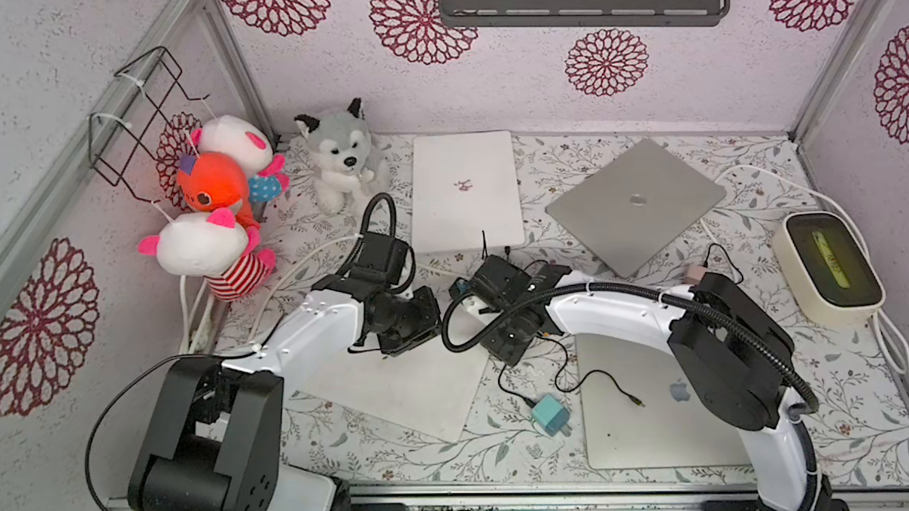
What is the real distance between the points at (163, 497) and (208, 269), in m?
0.455
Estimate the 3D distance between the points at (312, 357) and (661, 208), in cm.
75.3
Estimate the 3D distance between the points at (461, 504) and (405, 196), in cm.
57.1
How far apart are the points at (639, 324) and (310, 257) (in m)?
0.678
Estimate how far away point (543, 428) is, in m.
0.832
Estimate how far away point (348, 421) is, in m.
0.852
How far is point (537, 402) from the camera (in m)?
0.855
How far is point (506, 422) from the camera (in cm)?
85.3
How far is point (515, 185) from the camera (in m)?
1.134
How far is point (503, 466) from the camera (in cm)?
81.5
